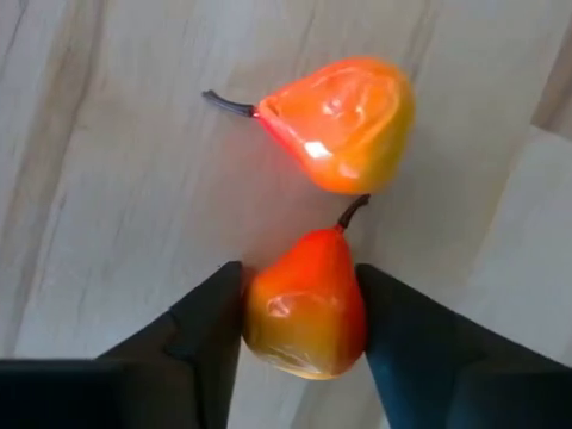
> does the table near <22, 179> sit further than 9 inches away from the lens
no
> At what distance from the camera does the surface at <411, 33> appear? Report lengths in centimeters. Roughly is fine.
I'd say 11 centimeters.
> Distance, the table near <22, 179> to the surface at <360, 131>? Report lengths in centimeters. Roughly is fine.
~8 centimeters
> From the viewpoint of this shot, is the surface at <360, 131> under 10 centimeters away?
yes
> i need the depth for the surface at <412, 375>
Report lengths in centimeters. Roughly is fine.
7 centimeters or so.
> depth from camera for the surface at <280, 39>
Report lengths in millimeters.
It's roughly 101 millimeters from the lens.
